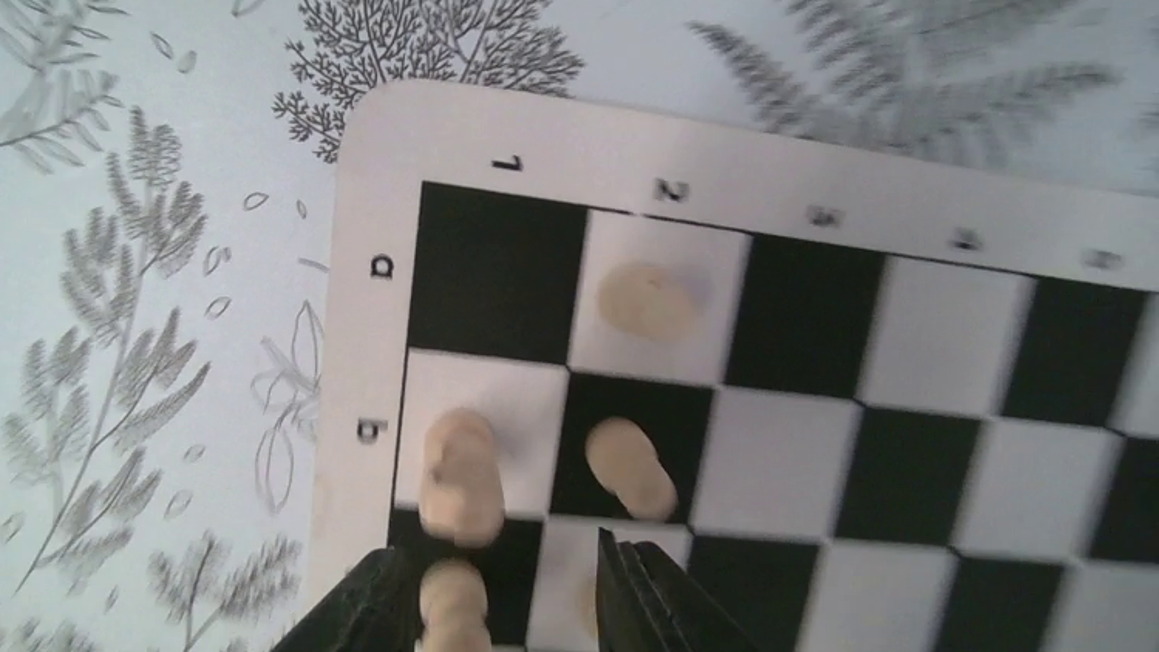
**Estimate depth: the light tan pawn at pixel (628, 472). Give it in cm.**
15 cm

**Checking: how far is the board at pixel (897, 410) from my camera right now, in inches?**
6 in

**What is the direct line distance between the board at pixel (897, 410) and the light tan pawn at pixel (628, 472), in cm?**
7 cm

